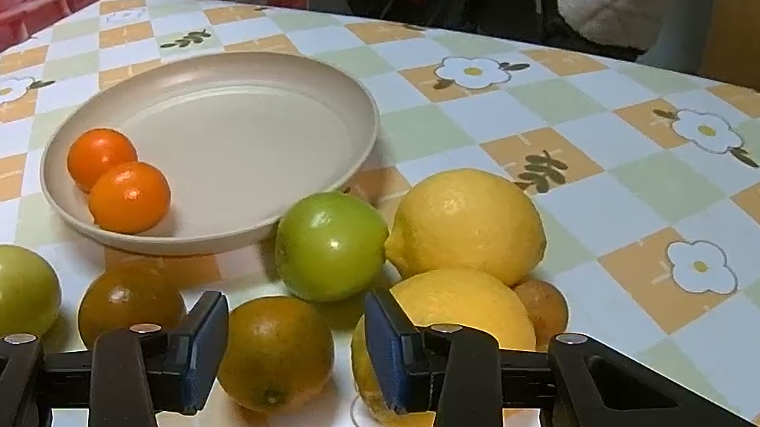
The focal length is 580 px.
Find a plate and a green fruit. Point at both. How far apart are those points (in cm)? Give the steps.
Plate: at (244, 133), depth ≈ 35.6 cm
Green fruit: at (329, 240), depth ≈ 22.5 cm
Difference in the image plane ≈ 6.8 cm
Depth difference = 35.6 − 22.5 = 13.1 cm
Distance = √(difference in the image plane² + depth difference²) = √(6.8² + 13.1²) = 14.8 cm
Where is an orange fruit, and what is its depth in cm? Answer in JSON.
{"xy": [129, 198], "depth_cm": 27.2}
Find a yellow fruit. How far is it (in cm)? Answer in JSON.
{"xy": [469, 219], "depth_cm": 20.9}
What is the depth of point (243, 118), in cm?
36.9
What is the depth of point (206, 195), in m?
0.310
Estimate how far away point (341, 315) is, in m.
0.238
